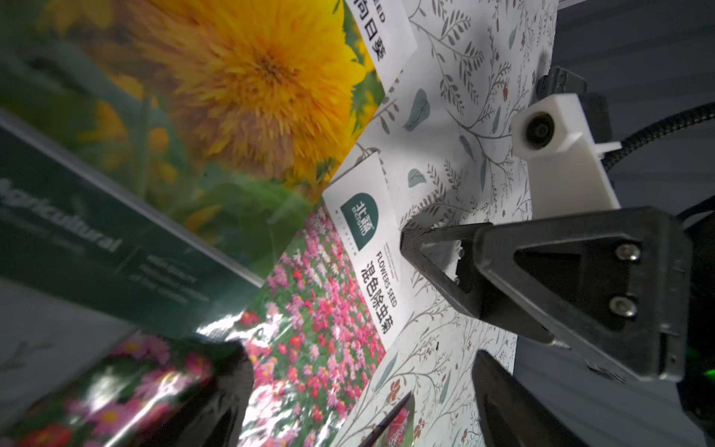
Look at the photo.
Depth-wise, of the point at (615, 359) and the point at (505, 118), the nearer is the point at (615, 359).
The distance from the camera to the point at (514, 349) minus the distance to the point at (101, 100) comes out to 44 cm.
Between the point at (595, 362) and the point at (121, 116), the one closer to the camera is the point at (121, 116).
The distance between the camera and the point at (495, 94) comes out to 25 cm.
